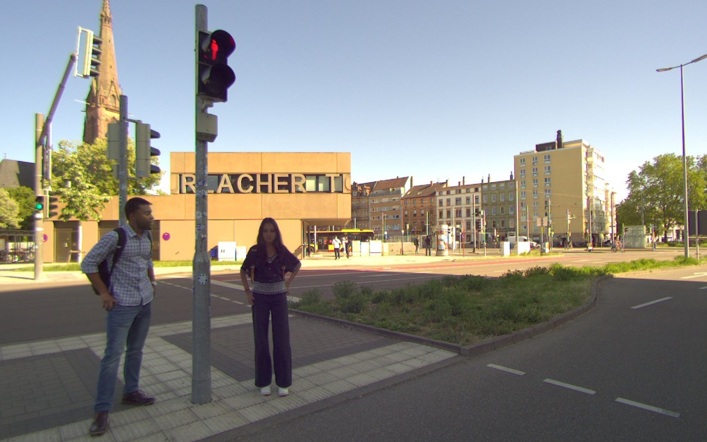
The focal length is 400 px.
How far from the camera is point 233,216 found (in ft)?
93.5

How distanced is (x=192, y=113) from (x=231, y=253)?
83.7 ft

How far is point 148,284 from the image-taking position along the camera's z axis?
3.65 metres

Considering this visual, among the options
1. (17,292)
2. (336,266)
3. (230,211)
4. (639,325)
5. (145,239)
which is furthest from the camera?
(230,211)

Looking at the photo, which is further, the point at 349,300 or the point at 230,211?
the point at 230,211

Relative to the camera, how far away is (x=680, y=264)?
69.0 feet

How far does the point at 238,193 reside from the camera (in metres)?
28.6

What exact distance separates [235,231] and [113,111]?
75.9ft

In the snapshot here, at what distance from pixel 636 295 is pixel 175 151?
91.2 ft

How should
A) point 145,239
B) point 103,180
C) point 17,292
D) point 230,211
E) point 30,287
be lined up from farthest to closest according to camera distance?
1. point 103,180
2. point 230,211
3. point 30,287
4. point 17,292
5. point 145,239

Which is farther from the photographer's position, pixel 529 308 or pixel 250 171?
pixel 250 171

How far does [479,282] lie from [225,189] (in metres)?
22.2

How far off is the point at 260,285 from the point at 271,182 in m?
25.9

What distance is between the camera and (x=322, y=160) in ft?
95.3

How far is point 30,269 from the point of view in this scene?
718 inches

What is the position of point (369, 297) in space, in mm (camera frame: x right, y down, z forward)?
(374, 1703, 9124)

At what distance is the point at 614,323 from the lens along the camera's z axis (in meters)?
6.91

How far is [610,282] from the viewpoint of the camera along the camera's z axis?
12853 mm

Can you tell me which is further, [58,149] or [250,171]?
[58,149]

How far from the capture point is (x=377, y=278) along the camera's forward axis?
1439cm

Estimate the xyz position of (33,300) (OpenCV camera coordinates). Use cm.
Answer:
(-726, 172, 895)

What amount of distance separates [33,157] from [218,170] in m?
13.5

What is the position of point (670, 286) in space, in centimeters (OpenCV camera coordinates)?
(944, 187, 1187)
